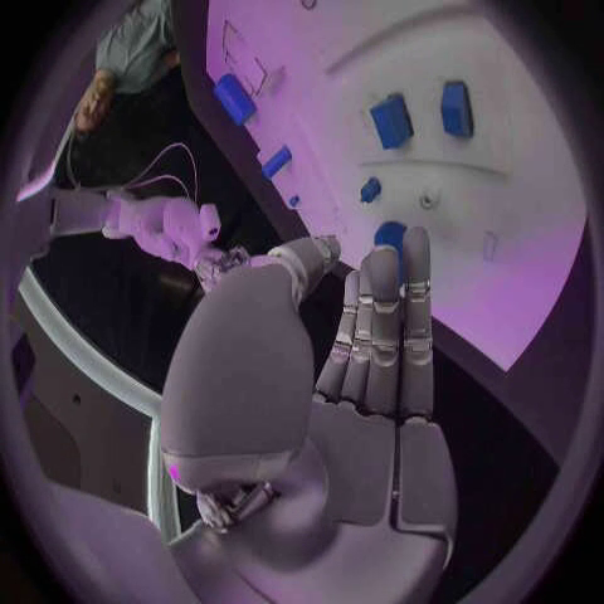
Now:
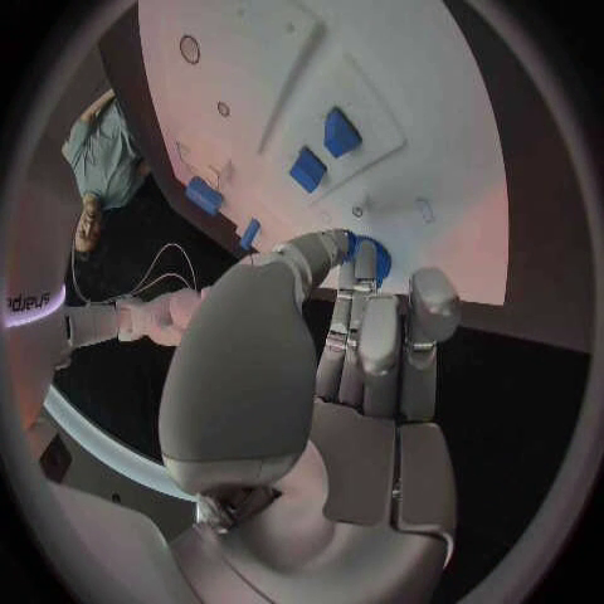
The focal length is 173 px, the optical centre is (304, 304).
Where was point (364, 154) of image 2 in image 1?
[467, 150]
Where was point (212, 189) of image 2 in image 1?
[246, 93]
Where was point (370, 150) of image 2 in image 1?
[475, 152]
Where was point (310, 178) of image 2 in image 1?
[391, 131]
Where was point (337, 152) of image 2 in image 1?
[448, 127]
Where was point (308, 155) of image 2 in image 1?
[400, 106]
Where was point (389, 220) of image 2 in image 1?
[445, 229]
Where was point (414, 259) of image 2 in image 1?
[448, 280]
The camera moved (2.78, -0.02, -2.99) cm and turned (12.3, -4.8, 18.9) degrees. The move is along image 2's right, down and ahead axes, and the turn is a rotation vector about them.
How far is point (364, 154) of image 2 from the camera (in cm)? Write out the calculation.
Match in image 1: (467, 150)
Lens distortion: too large to triangulate
Depth by eye ≈ 9.0 cm
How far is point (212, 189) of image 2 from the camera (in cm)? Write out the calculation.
Match in image 1: (246, 93)
Lens distortion: too large to triangulate
Depth by eye ≈ 23.9 cm
